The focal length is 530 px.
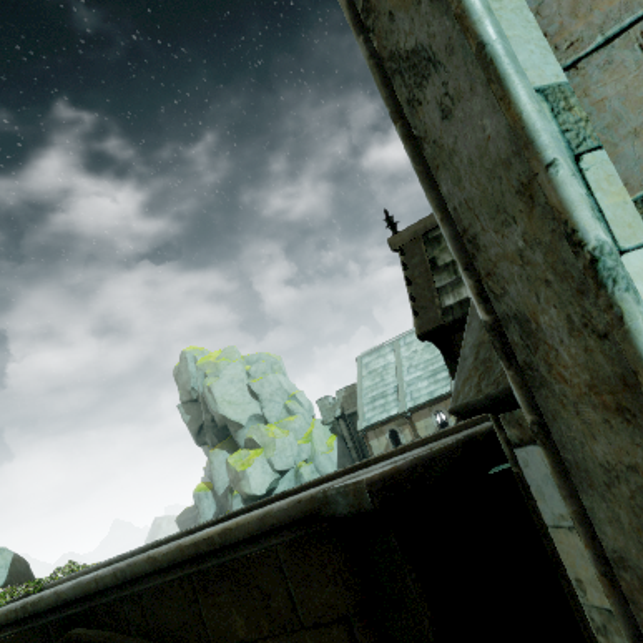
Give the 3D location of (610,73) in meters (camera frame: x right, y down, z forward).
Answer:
(0.84, -0.71, 1.49)

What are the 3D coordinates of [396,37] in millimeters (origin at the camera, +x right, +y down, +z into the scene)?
(271, -999, 1889)

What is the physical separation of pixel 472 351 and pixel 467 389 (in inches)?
11.9

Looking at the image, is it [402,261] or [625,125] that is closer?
[625,125]

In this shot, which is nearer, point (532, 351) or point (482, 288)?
point (532, 351)

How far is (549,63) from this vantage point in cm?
155

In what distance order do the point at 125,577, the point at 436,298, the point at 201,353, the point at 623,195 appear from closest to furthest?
1. the point at 623,195
2. the point at 125,577
3. the point at 436,298
4. the point at 201,353

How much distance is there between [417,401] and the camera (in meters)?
37.9

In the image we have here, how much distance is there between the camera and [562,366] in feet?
5.02

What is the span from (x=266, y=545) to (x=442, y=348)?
29.2ft

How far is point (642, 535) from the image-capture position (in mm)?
1403

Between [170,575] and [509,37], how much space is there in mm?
5721

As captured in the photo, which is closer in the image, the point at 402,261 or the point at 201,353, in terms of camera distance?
the point at 402,261

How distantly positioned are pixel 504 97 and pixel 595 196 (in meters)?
0.37

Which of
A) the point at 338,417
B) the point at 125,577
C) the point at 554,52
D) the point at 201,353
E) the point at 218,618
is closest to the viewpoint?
the point at 554,52

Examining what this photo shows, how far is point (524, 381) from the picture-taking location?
171 centimetres

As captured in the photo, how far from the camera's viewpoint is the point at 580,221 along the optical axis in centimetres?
131

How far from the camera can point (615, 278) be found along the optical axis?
126 cm

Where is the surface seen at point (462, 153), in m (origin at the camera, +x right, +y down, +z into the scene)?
(0.46, -0.54, 1.71)

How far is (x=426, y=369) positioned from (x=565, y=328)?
38700 mm

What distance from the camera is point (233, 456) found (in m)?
43.7

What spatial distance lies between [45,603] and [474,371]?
19.6 ft

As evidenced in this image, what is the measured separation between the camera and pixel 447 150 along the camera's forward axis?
1.78 metres
